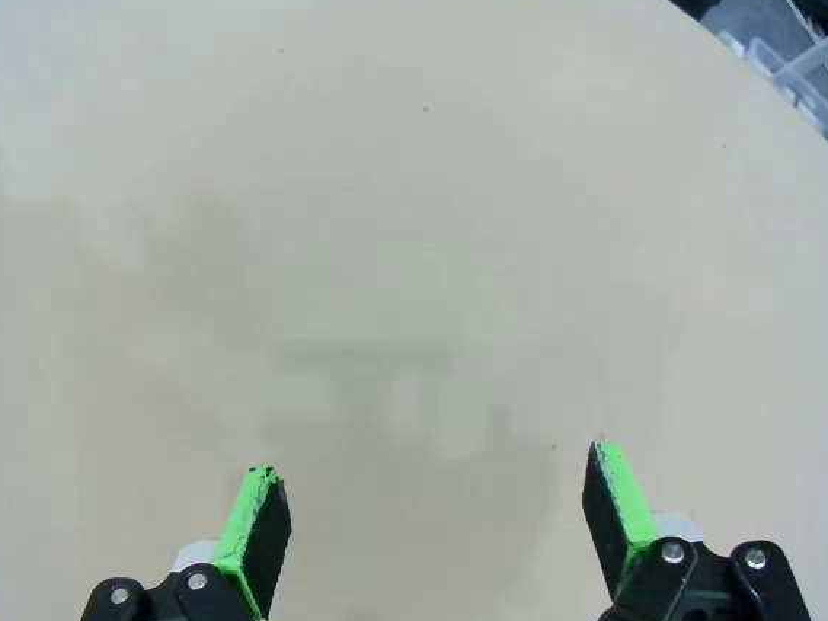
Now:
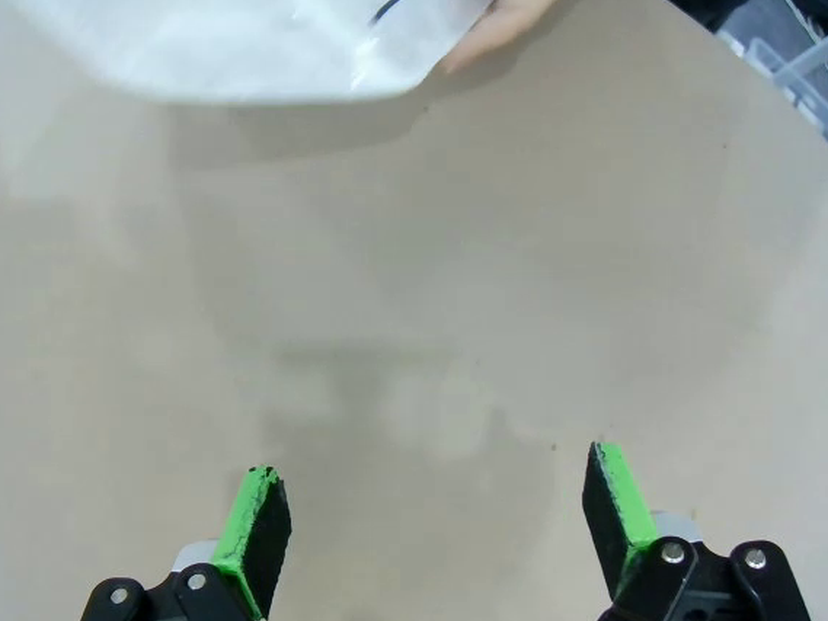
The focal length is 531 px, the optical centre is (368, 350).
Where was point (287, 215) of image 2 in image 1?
[286, 214]
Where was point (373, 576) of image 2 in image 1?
[372, 576]
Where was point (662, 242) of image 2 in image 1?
[663, 240]
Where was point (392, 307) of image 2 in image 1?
[391, 306]
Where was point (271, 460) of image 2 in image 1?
[270, 460]
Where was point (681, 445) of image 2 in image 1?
[681, 444]
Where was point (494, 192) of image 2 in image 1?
[493, 190]
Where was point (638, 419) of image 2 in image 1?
[638, 418]
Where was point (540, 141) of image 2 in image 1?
[540, 139]
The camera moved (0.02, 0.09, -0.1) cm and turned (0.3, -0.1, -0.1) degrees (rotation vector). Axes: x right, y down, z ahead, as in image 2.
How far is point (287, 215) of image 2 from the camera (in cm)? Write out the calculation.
Match in image 1: (286, 214)
Lens distortion: small
Without the rotation = (286, 214) rotated by (-0.3, 0.1, 0.1) degrees = (287, 217)
Shift in y = 217 − 215 = 2 px, too small to triangulate
Estimated depth ≈ 27.8 cm
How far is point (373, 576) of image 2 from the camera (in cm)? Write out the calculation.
Match in image 1: (372, 576)
Lens distortion: too large to triangulate
Estimated depth ≈ 24.7 cm
